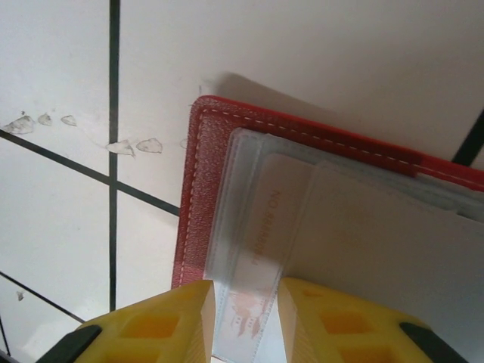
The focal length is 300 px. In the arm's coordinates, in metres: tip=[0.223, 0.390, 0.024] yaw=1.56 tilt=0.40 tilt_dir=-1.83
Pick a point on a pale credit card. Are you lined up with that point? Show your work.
Pale credit card: at (257, 227)
Spot straight below the gripper: (252, 288)
Gap right in the image ≈ 0.003 m
Gap up in the image ≈ 0.023 m
Image right, in the arm's axes = (cos(yaw), sin(yaw)) = (cos(1.56), sin(1.56)) = (0.011, 1.000)
Image up, in the arm's axes = (-sin(yaw), cos(yaw)) = (-1.000, 0.011)
Move = gap right × image right + gap up × image up = 0.003 × (0.011, 1.000) + 0.023 × (-1.000, 0.011) = (-0.023, 0.003) m
Goal = tip + move = (0.223, 0.390) + (-0.023, 0.003) = (0.200, 0.393) m
Distance to move = √((-0.023)² + 0.003²) = 0.023 m
Lined up (within 0.02 m)? 0.023 ≥ 0.02, so no
